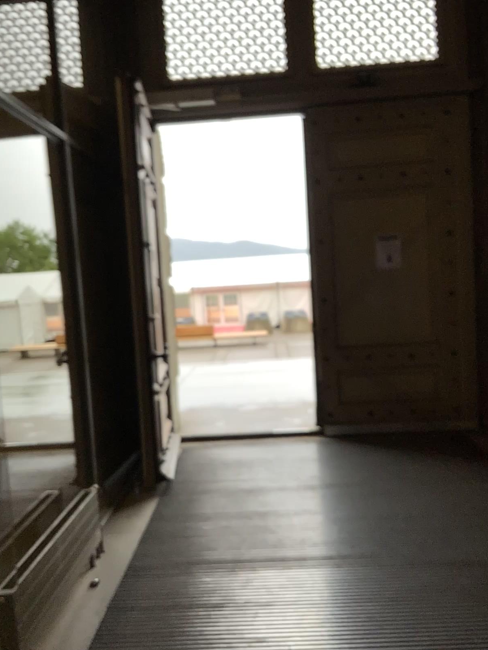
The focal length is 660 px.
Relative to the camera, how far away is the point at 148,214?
14.7 feet

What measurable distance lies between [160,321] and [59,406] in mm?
925

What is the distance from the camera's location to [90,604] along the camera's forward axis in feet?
9.91

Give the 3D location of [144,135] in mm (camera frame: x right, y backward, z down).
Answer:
(-671, -4460, -1281)

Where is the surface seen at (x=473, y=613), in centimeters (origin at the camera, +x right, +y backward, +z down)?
(97, -277, 121)

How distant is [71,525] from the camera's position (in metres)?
3.05

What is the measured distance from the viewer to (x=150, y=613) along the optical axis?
2.89 meters

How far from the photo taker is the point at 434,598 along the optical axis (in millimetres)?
2908

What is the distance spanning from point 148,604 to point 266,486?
5.40 ft

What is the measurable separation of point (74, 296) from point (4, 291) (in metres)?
0.54

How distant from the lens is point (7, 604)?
2.33m

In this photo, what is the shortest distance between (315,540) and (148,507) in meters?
1.21

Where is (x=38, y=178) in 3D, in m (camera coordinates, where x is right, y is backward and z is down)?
(-1.43, -4.56, -1.02)

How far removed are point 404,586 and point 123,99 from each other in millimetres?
3398

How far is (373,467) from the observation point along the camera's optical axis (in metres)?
4.84

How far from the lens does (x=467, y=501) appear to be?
4067 mm

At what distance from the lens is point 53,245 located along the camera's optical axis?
4601mm
